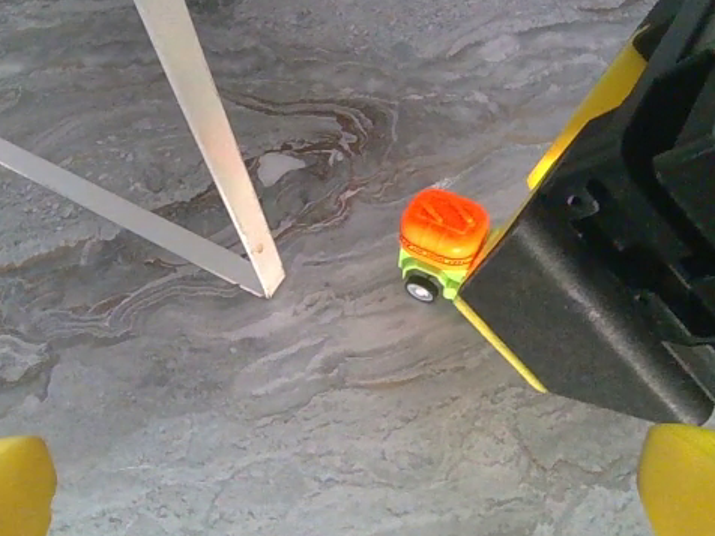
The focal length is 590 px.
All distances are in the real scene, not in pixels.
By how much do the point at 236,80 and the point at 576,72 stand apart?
0.171 meters

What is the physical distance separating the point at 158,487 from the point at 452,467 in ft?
0.328

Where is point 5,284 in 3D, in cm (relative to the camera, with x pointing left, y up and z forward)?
(14.9, -0.7, 24.2)

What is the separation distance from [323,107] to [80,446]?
0.182 metres

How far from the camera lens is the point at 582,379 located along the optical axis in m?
0.136

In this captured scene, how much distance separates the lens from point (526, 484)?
0.198m

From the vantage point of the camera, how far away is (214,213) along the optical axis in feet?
0.841

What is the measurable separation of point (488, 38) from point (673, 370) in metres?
0.232

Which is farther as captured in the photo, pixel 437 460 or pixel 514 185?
pixel 514 185

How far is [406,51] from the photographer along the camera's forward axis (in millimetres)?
303

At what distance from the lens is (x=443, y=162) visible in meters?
0.266

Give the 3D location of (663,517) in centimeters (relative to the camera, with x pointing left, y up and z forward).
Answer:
(-4.6, -3.7, 9.1)

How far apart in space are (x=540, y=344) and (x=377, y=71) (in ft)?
0.661

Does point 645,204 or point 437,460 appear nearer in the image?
point 645,204

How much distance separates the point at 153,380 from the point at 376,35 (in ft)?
0.687

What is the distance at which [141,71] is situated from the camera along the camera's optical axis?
30.4 centimetres

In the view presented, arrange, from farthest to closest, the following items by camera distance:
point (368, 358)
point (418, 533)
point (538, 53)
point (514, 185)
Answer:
point (538, 53), point (514, 185), point (368, 358), point (418, 533)

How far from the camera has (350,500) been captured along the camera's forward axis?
197 mm

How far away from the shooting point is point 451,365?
0.219 meters

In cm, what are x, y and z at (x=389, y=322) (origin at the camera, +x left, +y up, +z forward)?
(-1.2, -2.1, 22.8)

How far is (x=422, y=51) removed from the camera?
303mm

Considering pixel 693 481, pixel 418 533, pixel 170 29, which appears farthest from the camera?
pixel 418 533

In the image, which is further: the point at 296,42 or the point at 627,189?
the point at 296,42
